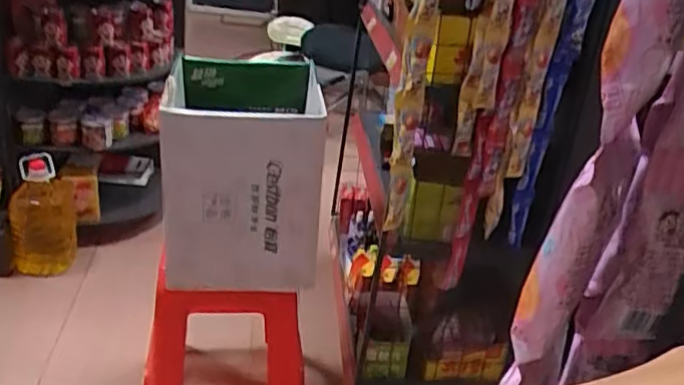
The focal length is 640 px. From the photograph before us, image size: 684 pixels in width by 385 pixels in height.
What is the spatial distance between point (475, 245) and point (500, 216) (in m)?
0.081

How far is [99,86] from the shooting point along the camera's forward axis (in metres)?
1.581

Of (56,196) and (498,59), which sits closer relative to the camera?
(498,59)

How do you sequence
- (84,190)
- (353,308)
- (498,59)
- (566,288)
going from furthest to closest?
(84,190)
(353,308)
(498,59)
(566,288)

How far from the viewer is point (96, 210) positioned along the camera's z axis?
66.56 inches

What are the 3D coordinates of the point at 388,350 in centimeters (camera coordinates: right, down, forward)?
(9.1, 31.0, 124.5)

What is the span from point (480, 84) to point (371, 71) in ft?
3.855

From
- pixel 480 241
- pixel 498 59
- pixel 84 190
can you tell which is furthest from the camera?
pixel 84 190

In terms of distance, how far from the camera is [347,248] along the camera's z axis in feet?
5.477

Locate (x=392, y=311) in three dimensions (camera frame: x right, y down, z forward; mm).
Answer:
(103, 241, 1291)

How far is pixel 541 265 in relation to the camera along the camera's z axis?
0.346 metres

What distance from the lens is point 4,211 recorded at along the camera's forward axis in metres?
1.581

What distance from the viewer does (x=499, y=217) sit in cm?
113.2

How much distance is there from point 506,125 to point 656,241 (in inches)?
27.60

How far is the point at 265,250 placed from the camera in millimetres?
1084

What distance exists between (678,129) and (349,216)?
1.340 metres

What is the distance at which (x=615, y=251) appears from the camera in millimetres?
411

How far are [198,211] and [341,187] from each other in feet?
2.265

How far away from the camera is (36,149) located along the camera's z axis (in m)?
1.600

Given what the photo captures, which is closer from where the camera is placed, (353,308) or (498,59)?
(498,59)

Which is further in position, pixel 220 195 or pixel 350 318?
pixel 350 318

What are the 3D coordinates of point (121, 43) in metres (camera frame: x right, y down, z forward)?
(-0.547, -0.370, 1.578)

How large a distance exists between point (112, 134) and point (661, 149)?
4.874 feet
